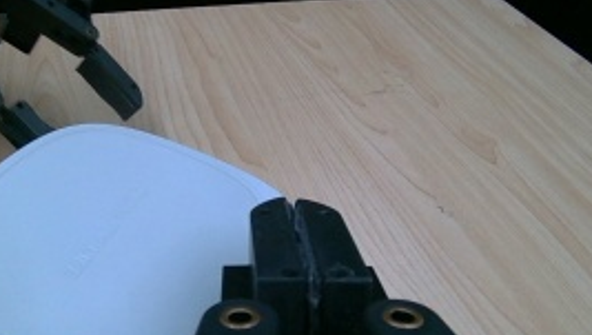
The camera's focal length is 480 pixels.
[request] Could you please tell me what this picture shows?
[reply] It shows a closed black gripper over a wooden tabletop, beside a pale, smooth object with rounded corners, with more black mechanical parts at the upper left.
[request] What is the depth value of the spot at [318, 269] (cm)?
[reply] In camera coordinates, the spot at [318, 269] has a depth of 8.2 centimeters.
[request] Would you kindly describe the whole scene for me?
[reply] The view looks down at a light wood-grain table, with a black gripper at the bottom whose two fingers are pressed together. To the left lies a flat, pale bluish-white object with rounded corners and faint raised markings. Other black mechanical parts, perhaps another gripper, reach in from the upper left, and the area beyond the table is dark.
